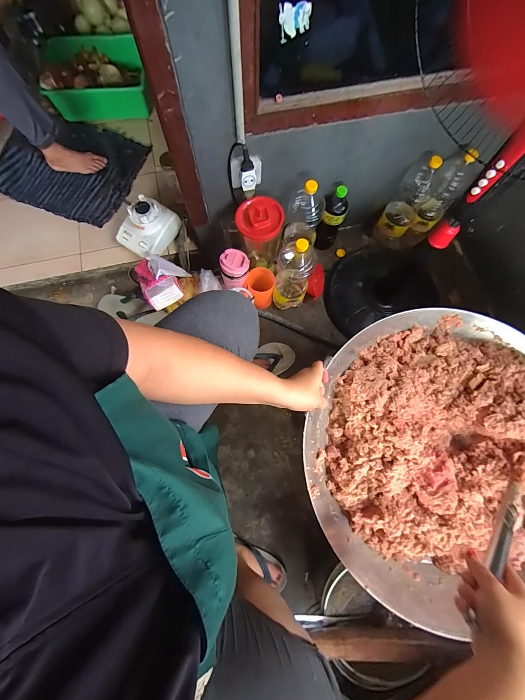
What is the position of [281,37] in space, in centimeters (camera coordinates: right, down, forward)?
(3.5, -55.4, 48.9)

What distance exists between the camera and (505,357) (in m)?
0.604

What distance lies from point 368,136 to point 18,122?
0.977 meters

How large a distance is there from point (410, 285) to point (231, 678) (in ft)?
3.079

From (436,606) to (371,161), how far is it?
101.2 cm

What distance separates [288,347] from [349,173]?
20.75 inches

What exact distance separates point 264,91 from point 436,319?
1.989 feet

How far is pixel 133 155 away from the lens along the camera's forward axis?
38.99 inches

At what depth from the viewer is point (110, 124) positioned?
101.6cm

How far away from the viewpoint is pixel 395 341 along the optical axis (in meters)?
0.638

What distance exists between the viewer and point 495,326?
23.98 inches

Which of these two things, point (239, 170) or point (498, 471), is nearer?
point (498, 471)

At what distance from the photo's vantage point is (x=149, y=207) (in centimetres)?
82.2

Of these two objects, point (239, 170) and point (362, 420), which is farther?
point (239, 170)

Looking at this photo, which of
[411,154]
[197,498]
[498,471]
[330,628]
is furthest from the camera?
[411,154]

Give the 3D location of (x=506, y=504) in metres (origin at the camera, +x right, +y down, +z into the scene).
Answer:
(0.410, 0.259, 0.463)

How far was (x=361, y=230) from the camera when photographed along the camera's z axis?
39.92 inches

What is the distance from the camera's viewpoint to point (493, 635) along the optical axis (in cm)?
30.2

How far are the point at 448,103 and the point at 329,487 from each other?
91.3 cm

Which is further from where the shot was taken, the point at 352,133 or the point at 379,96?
the point at 352,133

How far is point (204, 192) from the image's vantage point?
0.729 m

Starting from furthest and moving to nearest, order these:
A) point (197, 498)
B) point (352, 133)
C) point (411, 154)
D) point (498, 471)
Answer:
point (411, 154), point (352, 133), point (498, 471), point (197, 498)

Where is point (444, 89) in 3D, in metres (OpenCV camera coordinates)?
(0.400, -0.574, 0.608)
